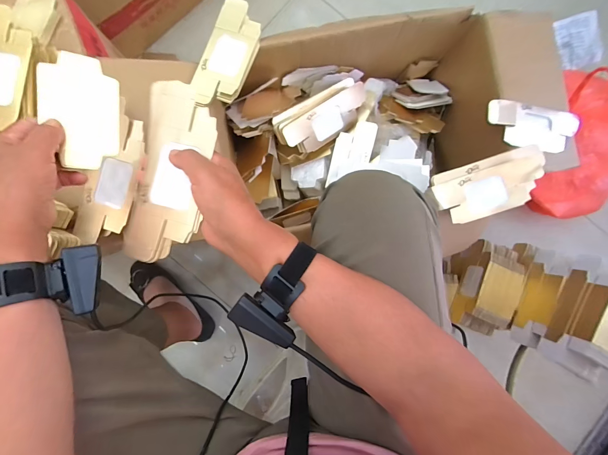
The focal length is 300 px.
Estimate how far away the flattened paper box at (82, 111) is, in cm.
35.5
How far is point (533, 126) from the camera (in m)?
0.539
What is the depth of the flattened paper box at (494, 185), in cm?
51.5
